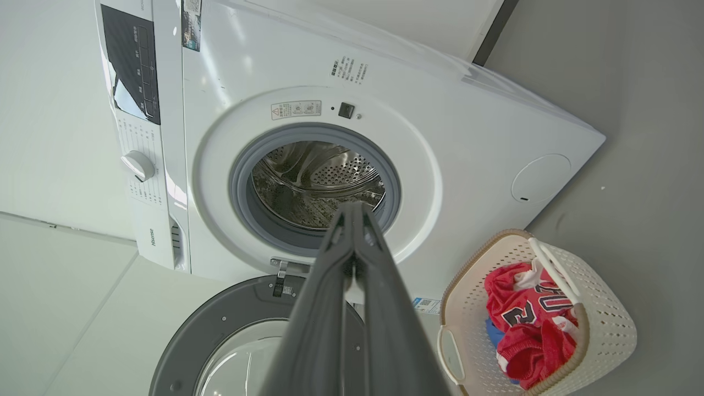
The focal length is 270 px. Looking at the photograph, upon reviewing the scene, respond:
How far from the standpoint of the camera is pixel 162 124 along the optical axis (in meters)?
0.436

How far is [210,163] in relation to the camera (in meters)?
0.488

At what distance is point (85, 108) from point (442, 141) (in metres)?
1.234

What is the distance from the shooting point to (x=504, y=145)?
45.8 centimetres

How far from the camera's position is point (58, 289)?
1.009 m

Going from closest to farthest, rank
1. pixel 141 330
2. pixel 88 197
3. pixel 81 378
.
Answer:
pixel 81 378, pixel 141 330, pixel 88 197

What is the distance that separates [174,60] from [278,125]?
165 mm

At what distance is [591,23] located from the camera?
559mm

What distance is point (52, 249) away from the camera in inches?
44.44

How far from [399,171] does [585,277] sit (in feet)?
1.097

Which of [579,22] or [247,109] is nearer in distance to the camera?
[247,109]

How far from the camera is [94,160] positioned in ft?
3.522

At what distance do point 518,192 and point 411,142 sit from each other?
0.802 feet

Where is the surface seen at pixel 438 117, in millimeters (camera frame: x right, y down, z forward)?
(138, -121, 424)

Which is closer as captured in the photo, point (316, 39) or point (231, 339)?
point (316, 39)

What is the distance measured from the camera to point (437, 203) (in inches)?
21.28

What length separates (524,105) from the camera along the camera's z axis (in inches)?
16.45

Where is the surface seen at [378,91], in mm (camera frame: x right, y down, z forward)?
(41, -152, 397)

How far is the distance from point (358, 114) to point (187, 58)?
10.07 inches

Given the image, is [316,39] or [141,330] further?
[141,330]

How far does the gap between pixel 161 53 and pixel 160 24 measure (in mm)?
37

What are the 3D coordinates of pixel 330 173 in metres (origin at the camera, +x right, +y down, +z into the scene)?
(-0.067, -0.075, 0.947)

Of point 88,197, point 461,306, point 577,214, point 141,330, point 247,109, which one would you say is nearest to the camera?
point 247,109
